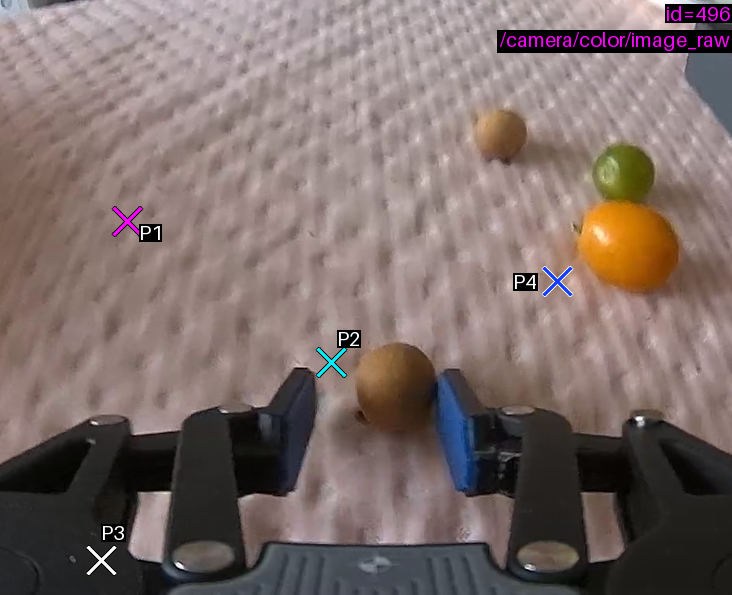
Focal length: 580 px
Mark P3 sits 5.8 centimetres from the camera.
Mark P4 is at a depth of 21.2 centimetres.
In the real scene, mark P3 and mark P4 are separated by 18.9 centimetres, point to point.
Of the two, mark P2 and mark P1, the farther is mark P1.
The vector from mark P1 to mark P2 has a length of 11.5 centimetres.
